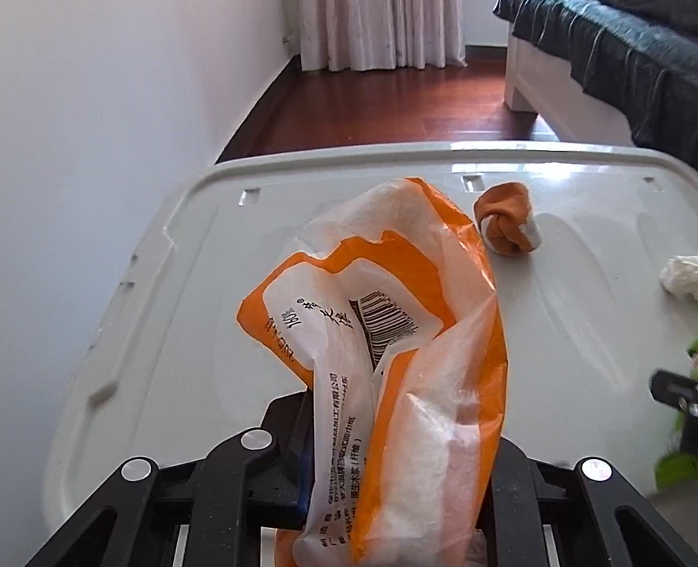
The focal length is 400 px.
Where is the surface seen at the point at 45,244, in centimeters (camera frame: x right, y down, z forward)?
(-45.7, -5.3, 46.2)

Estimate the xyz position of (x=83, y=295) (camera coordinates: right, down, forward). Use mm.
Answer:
(-443, 22, 552)

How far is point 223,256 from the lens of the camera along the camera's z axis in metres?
0.34

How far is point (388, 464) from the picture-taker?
69 millimetres

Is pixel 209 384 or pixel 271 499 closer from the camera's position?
pixel 271 499

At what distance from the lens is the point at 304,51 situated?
172.1 cm

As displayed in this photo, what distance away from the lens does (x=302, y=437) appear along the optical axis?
0.279ft

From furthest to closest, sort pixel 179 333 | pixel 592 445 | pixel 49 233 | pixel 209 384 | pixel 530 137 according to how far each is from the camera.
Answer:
pixel 530 137, pixel 49 233, pixel 179 333, pixel 209 384, pixel 592 445

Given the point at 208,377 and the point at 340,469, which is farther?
the point at 208,377

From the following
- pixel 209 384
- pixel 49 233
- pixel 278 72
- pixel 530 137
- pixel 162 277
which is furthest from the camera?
pixel 278 72

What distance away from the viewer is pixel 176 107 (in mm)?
822

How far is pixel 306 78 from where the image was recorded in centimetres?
176.5

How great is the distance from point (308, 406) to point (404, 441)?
30mm

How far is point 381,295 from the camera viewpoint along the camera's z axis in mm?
95

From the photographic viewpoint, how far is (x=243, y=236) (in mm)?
350

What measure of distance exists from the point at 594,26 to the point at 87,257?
3.407ft

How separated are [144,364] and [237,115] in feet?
3.75

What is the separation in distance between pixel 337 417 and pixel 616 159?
47.9 cm

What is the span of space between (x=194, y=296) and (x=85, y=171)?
0.45 meters

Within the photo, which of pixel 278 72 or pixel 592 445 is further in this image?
pixel 278 72

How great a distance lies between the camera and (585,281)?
0.891 ft

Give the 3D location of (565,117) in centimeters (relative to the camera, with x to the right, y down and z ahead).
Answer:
(57.2, -44.1, 87.0)

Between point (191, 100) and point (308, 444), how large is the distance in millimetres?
1036
